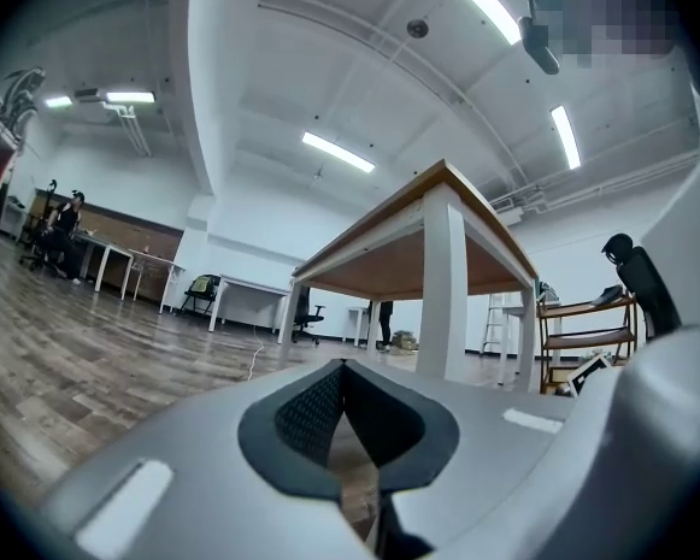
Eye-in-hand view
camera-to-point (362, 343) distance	3.71 metres
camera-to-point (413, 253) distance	0.57 metres
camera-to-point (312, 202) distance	3.64 metres
